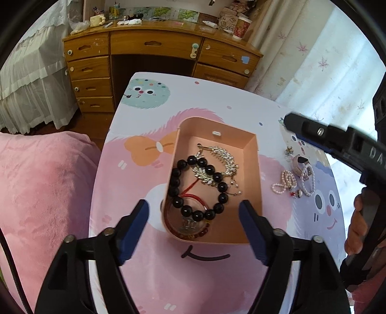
The cartoon-print table at (193, 96) sits 0.323 m from the camera.
Between the wooden desk at (157, 45) and the peach tray at (255, 157), the one lying at greater depth is the wooden desk.
The surface at (120, 70) sits 0.756 m from the camera.
Taking the surface at (134, 279) as the reference, the surface at (215, 257) is farther away by 0.038 m.
The surface at (134, 279) lies at a distance from the surface at (120, 70) of about 1.065 m.
The surface at (171, 130) and the surface at (116, 171) differ in depth, and the closer of them is the surface at (116, 171).
